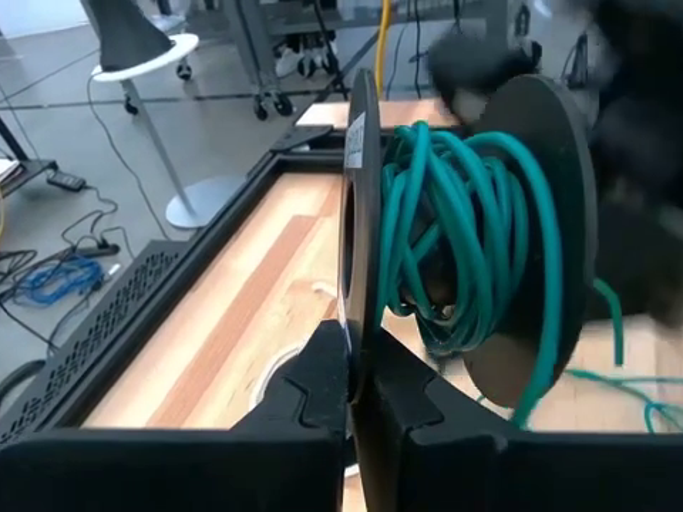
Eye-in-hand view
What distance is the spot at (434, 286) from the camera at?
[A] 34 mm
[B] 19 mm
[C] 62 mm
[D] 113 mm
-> D
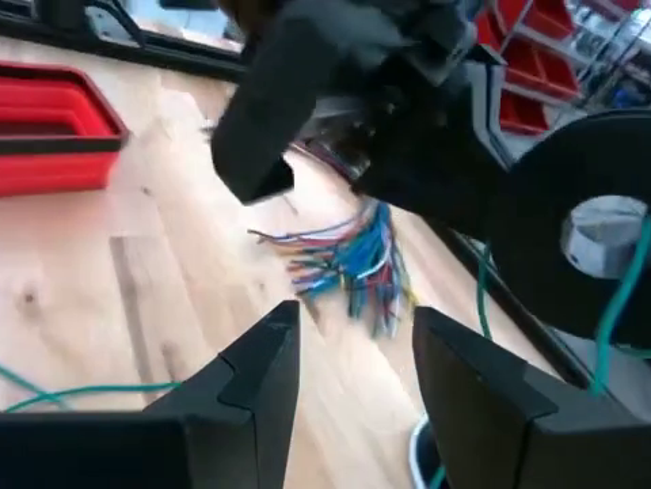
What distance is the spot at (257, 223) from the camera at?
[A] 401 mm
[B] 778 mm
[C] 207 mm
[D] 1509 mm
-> A
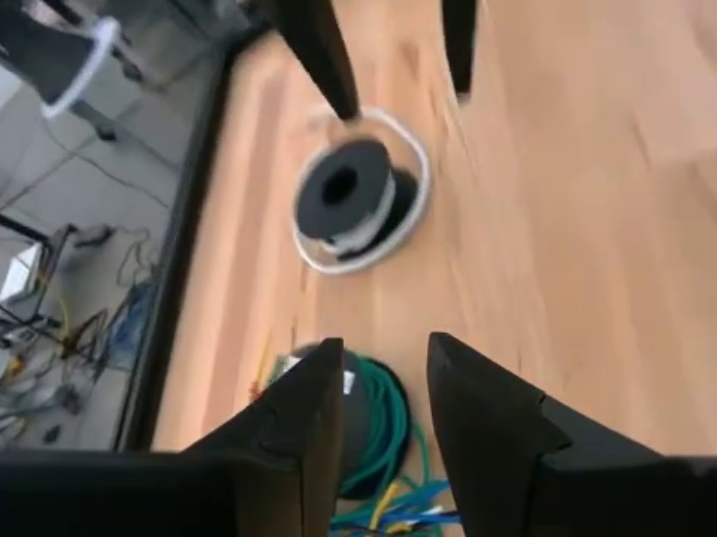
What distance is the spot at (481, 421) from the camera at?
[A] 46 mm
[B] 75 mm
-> B
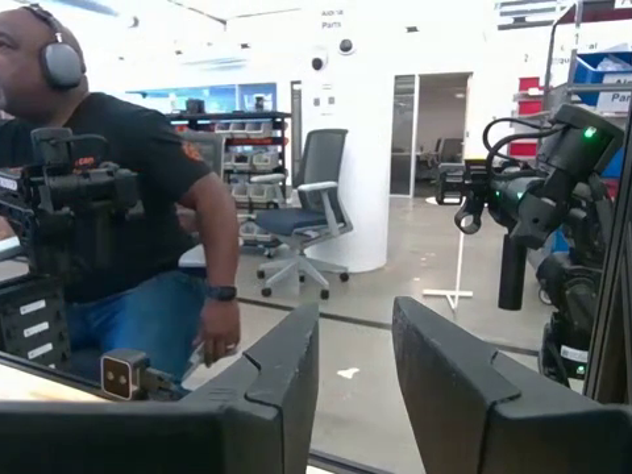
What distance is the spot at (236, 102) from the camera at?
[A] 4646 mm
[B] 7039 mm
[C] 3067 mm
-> A
